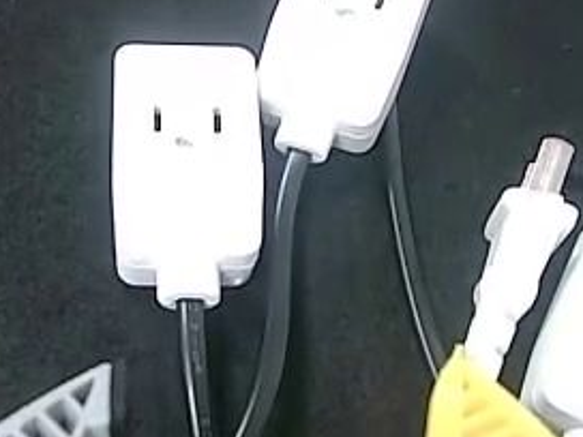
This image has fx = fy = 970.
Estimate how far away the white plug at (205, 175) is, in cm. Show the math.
Physical size ≈ 2.9 cm
Opposite edges: (112, 175), (262, 175)
Apparent size = 262 − 112 = 150 px
Distance from the camera = focal length × physical size ÷ apparent size = 970 × 2.9 ÷ 150 = 18.8 cm
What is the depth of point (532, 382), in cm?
18.1
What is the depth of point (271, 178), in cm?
21.1
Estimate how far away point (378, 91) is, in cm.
20.2
